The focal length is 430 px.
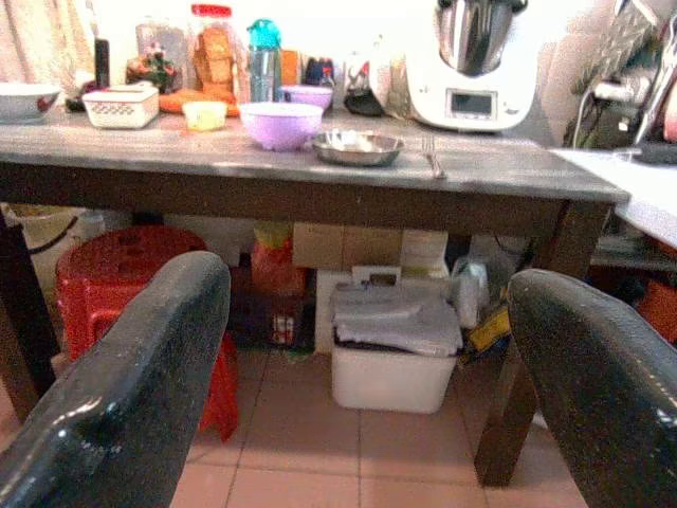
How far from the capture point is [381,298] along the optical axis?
109.4cm

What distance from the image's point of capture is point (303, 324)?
126.4 cm

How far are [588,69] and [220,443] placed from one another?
4.021 ft

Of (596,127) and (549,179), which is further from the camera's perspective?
(596,127)

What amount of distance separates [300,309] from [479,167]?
71.3 cm

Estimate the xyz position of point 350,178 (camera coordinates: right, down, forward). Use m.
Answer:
(0.009, -0.104, 0.594)

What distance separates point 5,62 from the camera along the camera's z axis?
1.06 metres

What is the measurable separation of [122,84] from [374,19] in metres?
0.63

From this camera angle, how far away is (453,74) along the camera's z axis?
3.095ft

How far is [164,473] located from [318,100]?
1.00 meters

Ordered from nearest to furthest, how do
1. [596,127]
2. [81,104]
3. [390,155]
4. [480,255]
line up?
[390,155]
[81,104]
[596,127]
[480,255]

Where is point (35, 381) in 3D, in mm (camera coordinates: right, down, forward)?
(-610, 252, 848)

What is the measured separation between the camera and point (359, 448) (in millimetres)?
994

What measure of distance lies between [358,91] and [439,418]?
0.84 m

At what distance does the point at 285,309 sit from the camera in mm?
1230

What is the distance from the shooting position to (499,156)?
0.76 m

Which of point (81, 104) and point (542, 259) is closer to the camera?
point (542, 259)

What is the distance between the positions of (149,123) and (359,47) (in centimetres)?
58.5

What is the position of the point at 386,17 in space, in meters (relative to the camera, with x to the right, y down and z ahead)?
(0.109, -0.604, 1.098)

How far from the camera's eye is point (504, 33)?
0.92 m

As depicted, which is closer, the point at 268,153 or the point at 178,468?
the point at 178,468

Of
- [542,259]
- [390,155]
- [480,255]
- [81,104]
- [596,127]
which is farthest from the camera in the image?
[480,255]

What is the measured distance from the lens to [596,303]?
0.08 meters
